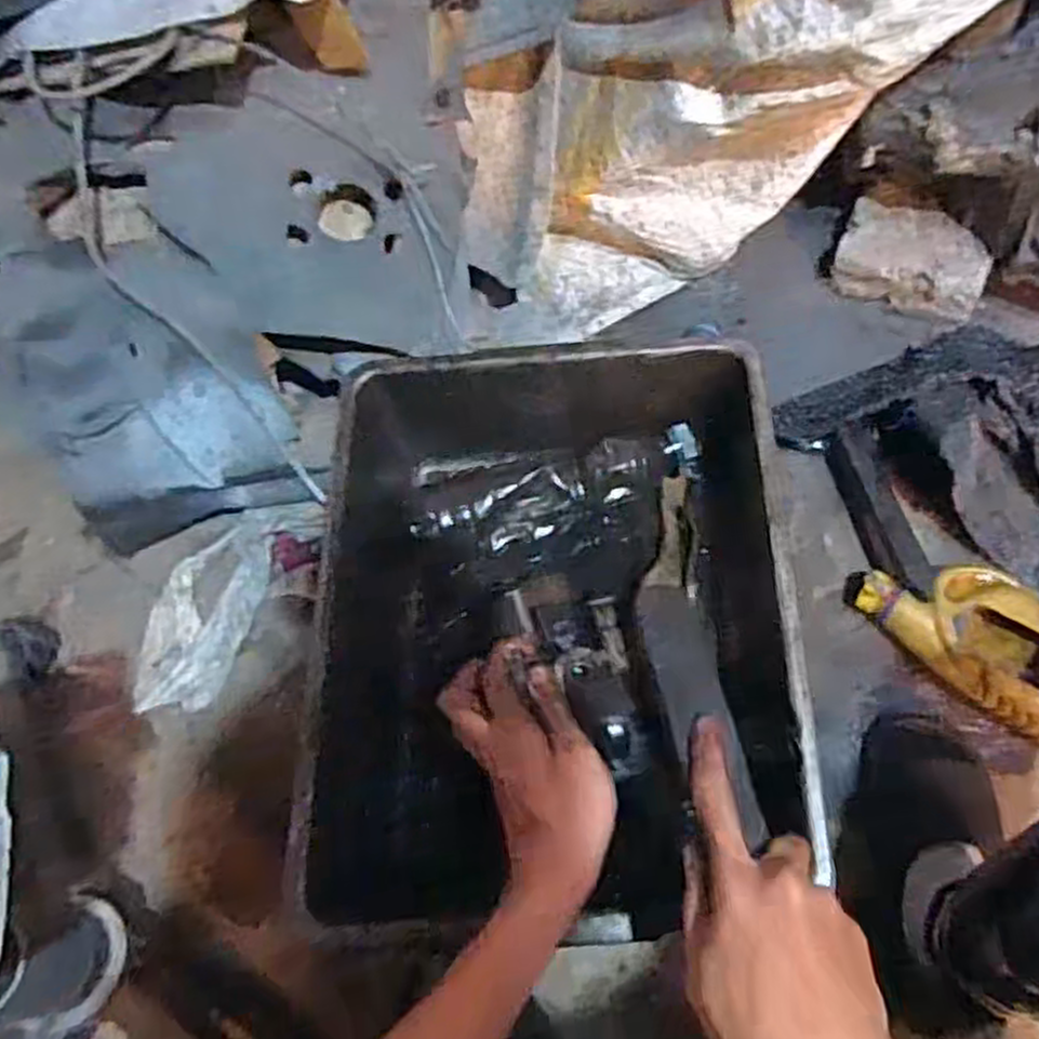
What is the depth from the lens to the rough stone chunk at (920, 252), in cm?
97.1
